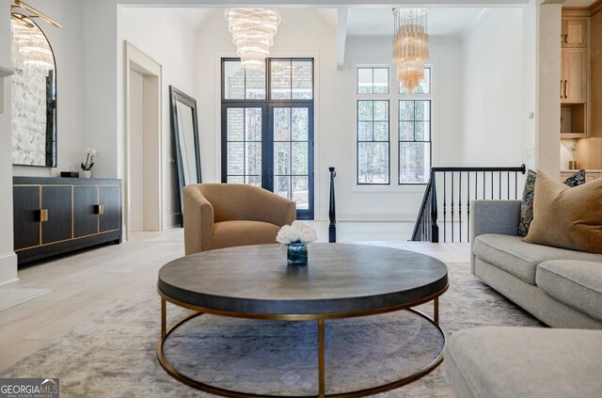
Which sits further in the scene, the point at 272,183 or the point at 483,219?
the point at 272,183

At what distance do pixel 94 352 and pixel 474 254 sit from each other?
2.49m

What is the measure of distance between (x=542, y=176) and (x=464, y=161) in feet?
19.1

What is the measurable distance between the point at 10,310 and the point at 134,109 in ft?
15.1

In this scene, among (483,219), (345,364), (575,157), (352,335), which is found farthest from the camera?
(575,157)

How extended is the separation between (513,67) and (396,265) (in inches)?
207

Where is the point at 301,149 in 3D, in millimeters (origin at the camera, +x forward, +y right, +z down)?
(8195, 9, -1001)

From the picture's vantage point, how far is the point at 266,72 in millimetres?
8141

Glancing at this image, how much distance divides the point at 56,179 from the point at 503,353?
13.8ft

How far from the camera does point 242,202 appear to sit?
3590 mm

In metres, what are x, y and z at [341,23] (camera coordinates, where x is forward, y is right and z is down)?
(6.06, 0.61, -2.61)

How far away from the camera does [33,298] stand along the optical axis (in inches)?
103

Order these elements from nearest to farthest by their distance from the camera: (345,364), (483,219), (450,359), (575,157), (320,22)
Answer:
(450,359) < (345,364) < (483,219) < (575,157) < (320,22)

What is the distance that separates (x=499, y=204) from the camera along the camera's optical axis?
2842mm

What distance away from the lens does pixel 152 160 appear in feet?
21.0

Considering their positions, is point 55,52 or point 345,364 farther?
point 55,52

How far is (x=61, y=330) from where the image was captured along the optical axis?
2.04 meters

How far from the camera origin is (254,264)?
1.88 meters

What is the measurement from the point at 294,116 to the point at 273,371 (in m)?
6.99

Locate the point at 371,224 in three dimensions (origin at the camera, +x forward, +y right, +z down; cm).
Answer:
(770, 132, 48)

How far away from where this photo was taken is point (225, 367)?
1.60 meters

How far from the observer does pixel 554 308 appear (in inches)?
74.6

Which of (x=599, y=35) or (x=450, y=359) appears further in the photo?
(x=599, y=35)
